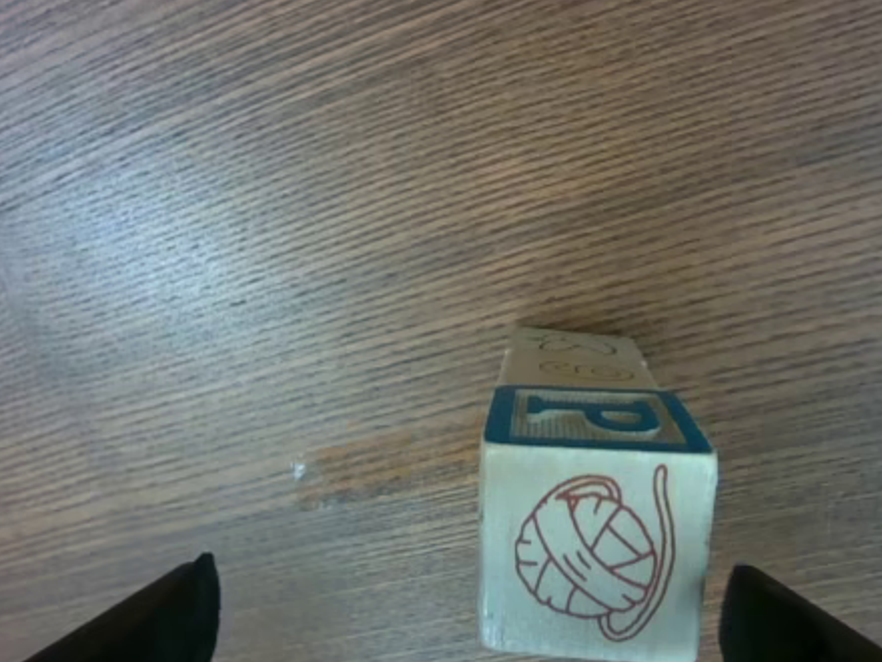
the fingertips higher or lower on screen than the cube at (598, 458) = Lower
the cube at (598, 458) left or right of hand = Right
